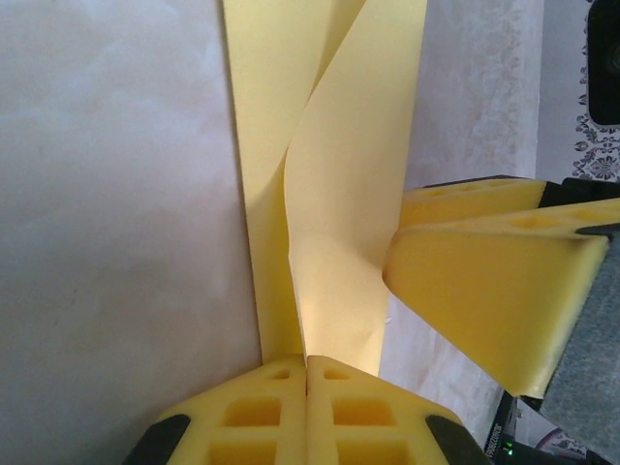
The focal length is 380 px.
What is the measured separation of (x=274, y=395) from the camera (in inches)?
2.83

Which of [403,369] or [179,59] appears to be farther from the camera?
[403,369]

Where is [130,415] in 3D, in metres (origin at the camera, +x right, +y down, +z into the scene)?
(-0.030, 0.031, 0.066)

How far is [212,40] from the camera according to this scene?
73mm

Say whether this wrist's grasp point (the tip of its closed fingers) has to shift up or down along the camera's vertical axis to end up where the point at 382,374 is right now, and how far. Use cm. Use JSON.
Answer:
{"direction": "down", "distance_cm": 2.0}

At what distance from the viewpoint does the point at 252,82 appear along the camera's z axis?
0.080 m

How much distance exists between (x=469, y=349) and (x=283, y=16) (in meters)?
0.082

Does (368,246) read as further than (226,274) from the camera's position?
Yes

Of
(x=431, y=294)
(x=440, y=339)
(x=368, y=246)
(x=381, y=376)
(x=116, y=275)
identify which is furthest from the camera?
(x=440, y=339)

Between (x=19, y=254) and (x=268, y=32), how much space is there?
64 millimetres

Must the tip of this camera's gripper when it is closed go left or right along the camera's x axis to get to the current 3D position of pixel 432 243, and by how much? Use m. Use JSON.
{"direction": "right", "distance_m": 0.027}

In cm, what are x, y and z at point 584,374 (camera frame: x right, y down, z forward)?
(5.3, 2.6, 7.1)

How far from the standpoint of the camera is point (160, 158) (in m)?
0.067

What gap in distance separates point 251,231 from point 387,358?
0.317ft

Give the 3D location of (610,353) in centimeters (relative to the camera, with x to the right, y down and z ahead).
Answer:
(5.7, 2.2, 7.0)

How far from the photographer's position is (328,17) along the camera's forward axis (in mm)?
93

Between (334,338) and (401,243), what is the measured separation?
0.110 ft

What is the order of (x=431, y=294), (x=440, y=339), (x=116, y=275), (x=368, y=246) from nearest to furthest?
(x=116, y=275), (x=431, y=294), (x=368, y=246), (x=440, y=339)

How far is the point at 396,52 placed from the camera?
0.356 ft

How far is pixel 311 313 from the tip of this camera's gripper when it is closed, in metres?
0.015

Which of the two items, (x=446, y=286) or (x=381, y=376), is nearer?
(x=446, y=286)

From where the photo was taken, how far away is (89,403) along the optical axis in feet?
0.198

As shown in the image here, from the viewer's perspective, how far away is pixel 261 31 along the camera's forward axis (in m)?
0.080

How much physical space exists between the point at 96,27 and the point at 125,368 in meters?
0.055

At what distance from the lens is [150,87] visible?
0.064m

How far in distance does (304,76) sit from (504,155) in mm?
275

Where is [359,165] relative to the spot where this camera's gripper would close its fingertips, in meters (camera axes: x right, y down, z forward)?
(0.014, -0.053, 0.008)
